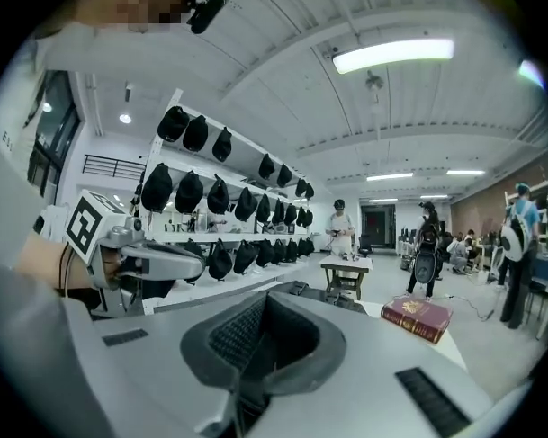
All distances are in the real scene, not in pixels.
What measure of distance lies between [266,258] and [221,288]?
1.471 feet

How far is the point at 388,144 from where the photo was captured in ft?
7.055

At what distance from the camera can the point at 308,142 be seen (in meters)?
2.589

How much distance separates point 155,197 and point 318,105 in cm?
229.9

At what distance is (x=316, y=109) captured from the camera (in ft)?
5.663

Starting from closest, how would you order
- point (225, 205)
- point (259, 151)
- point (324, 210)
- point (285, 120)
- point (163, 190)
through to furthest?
point (163, 190) → point (225, 205) → point (259, 151) → point (285, 120) → point (324, 210)

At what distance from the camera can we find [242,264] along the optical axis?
3.176 feet

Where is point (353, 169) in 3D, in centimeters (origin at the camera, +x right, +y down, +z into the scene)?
(228.7, -144.6, 352.3)

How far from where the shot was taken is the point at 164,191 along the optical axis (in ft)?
1.808

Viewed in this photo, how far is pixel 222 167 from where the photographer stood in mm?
1539

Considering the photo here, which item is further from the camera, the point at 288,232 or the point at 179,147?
the point at 288,232

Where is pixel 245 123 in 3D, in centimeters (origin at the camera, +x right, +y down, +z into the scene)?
(-49.3, -166.7, 208.0)

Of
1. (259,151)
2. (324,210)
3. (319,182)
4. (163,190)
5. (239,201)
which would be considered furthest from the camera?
(324,210)

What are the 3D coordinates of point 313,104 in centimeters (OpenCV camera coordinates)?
(58.6, -169.0, 164.4)

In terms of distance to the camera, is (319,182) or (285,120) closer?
(285,120)

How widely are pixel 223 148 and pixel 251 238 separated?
2.390 ft

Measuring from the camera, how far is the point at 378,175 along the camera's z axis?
2.863m

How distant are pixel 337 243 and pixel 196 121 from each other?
2.375 metres

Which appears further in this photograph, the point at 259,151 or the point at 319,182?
the point at 319,182

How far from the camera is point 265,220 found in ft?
4.052

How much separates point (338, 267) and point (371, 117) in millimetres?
2383

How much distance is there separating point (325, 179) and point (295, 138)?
233.2cm

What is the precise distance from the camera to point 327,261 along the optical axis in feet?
5.854
